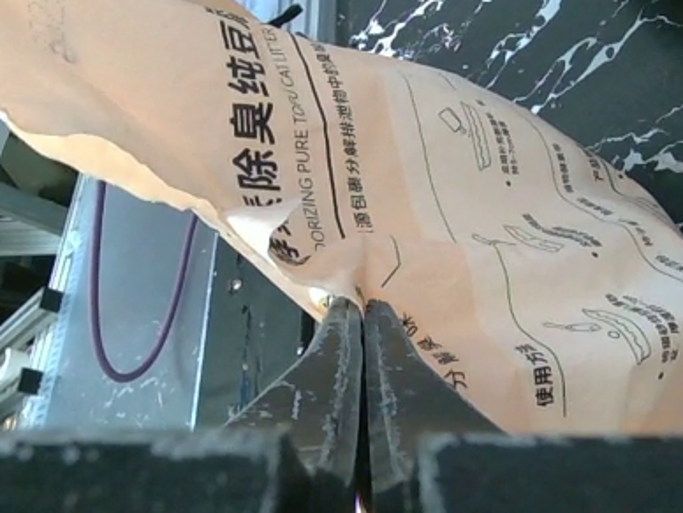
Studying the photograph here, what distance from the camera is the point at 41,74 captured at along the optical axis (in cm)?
14.4

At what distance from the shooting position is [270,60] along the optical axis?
0.579 ft

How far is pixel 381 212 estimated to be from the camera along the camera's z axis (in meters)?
0.173

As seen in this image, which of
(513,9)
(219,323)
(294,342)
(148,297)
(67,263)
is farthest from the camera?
(67,263)

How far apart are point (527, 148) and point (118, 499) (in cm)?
20.4

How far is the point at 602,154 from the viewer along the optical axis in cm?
32.0

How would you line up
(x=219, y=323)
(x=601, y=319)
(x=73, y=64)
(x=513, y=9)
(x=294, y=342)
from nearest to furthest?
(x=73, y=64) → (x=601, y=319) → (x=513, y=9) → (x=294, y=342) → (x=219, y=323)

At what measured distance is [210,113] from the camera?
16.0 cm

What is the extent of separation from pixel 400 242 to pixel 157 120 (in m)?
0.062

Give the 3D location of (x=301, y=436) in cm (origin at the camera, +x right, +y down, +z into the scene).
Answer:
(-0.4, 2.0, 7.8)

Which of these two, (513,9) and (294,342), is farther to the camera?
(294,342)

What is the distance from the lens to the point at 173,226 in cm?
69.0

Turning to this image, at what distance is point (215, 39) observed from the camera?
6.57 inches

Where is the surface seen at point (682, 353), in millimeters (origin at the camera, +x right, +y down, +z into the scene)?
(87, 25, 173)

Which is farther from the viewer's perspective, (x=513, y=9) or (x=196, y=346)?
(x=196, y=346)

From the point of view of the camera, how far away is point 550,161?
22.1 cm

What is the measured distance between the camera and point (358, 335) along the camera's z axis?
120mm

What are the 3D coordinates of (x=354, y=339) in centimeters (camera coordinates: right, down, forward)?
(0.2, 1.4, 11.9)

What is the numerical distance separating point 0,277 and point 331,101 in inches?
113.17

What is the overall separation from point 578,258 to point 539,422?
5.6 cm

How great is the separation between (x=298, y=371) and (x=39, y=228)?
104.46 inches

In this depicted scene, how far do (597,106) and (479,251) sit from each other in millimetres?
196
